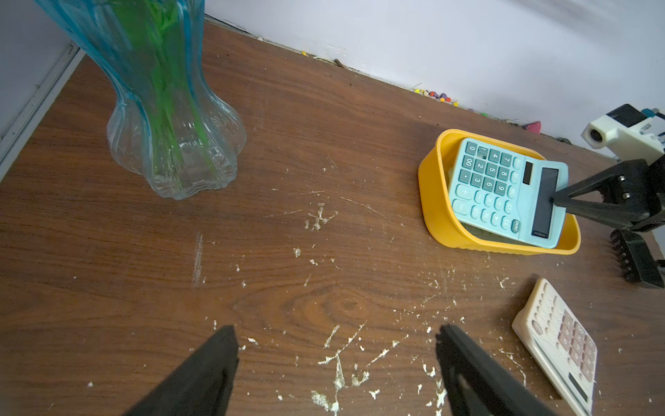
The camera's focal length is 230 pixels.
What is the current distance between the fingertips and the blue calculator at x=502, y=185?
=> Roughly 13.1 in.
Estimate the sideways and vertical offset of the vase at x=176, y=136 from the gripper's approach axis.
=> 5.1 in left, 1.9 in up.
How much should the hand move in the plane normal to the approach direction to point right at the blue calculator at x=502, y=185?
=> 9.1 in right, 1.4 in down.
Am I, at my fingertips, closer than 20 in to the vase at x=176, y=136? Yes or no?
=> yes
